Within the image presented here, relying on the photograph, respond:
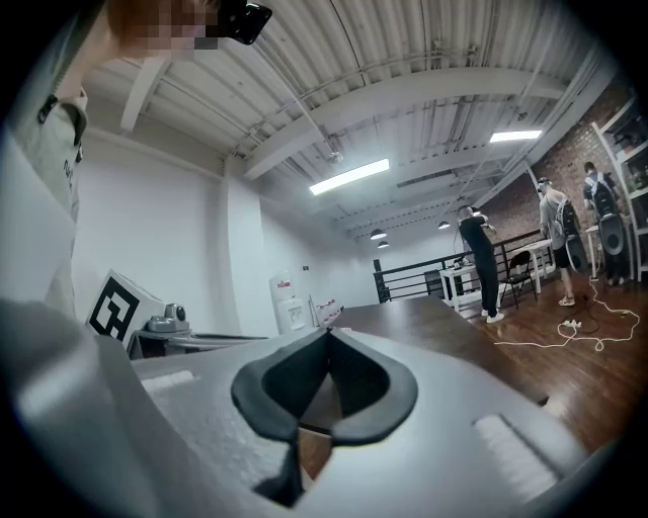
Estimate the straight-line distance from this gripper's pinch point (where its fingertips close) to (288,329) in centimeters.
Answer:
209.0

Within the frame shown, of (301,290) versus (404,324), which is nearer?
(404,324)

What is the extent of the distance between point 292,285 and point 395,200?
3.565 m

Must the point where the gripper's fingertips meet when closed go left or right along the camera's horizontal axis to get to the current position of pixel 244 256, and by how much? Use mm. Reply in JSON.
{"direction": "left", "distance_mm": 923}

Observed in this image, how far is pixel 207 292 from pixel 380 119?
2805 millimetres

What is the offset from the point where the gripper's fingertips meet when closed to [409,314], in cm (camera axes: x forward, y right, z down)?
(72.5, 49.3, 32.0)

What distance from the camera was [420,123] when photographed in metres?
1.546

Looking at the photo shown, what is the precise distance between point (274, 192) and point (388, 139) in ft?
6.595

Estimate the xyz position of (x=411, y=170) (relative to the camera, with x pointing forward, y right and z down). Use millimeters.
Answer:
(2426, 1514, -1529)

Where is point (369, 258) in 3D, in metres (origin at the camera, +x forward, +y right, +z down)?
(5.497, 1.449, 0.201)

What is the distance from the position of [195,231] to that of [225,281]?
0.610 meters

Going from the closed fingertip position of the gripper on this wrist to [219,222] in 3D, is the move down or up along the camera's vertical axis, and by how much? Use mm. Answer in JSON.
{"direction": "up", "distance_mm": 405}

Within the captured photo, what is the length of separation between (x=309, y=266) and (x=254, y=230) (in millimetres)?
1498

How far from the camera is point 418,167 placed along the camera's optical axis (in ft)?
7.766

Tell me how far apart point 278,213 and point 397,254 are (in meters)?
4.261

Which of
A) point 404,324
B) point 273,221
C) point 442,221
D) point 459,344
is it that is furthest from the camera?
point 442,221

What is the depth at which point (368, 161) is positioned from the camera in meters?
2.323

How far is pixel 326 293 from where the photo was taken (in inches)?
133.72

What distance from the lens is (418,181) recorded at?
2675 millimetres

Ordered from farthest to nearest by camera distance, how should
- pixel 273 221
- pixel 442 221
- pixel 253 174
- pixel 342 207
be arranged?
pixel 442 221 > pixel 342 207 > pixel 273 221 > pixel 253 174

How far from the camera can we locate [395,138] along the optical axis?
182.8cm

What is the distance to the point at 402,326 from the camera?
0.692m

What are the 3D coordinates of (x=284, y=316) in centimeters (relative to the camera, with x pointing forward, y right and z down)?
(192.1, -61.4, 85.2)

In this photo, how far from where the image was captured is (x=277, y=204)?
2543mm

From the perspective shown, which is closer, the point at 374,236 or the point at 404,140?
the point at 404,140

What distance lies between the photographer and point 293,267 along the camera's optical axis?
259.4 cm

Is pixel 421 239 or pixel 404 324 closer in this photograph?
pixel 404 324
